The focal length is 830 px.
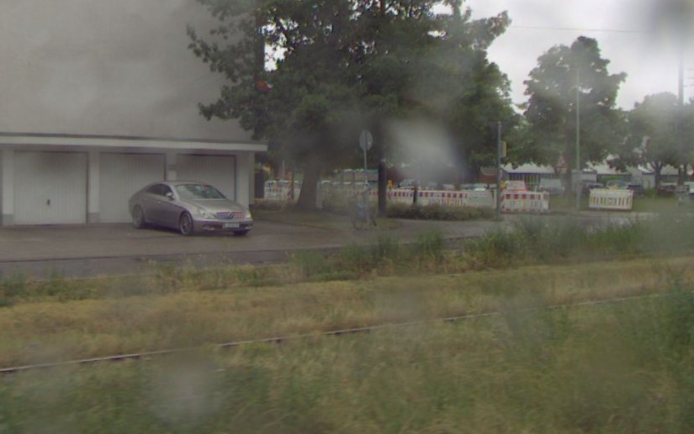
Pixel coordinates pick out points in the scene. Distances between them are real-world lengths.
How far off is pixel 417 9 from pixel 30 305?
88.3ft

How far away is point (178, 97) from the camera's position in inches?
1295

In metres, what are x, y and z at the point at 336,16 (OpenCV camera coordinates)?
(-0.42, -7.05, 30.40)

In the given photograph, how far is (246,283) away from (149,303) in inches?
97.0

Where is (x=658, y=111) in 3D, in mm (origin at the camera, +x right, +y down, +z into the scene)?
(25896, -8776, 75793)

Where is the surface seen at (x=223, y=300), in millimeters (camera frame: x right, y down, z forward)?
(-1530, 995, 10146)

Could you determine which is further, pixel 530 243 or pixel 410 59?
pixel 410 59

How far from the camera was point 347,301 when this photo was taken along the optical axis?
990 centimetres

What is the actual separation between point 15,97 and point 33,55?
5.50 feet

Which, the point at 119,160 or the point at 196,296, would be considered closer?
the point at 196,296

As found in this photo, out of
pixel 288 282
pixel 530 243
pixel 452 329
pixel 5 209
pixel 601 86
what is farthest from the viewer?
pixel 601 86

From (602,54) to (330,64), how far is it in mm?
23294

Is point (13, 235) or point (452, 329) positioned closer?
point (452, 329)

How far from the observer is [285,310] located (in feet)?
31.2

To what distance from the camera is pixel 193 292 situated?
10440 mm

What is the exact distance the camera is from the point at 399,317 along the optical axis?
30.0 ft

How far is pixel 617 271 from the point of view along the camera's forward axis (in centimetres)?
1352

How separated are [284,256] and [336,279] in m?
1.25

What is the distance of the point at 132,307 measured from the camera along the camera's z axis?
928cm

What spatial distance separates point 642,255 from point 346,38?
15.0 metres

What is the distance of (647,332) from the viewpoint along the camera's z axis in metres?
6.06

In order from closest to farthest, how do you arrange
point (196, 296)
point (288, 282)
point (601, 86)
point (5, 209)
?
point (196, 296) < point (288, 282) < point (5, 209) < point (601, 86)

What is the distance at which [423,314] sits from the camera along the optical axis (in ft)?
30.4
